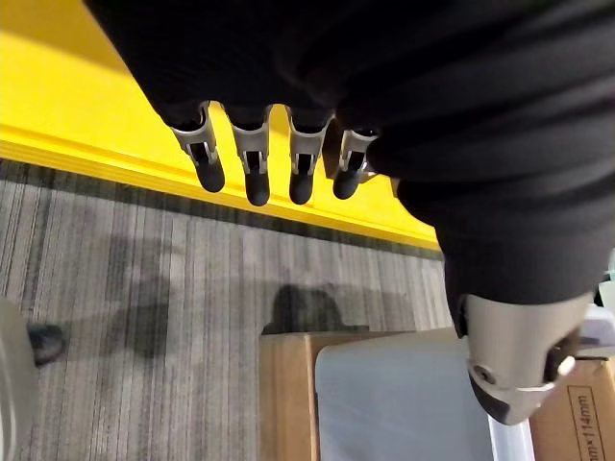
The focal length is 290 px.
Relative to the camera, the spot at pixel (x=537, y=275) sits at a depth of six centimetres.
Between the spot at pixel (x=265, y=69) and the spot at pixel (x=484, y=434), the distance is thirty-six centimetres.
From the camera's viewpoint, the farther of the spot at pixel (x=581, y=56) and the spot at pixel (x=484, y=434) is the spot at pixel (x=484, y=434).
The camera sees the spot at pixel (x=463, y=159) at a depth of five centimetres.
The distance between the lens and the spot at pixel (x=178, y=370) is fifty-three centimetres.
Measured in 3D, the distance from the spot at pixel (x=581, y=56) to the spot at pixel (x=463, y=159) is two centimetres.
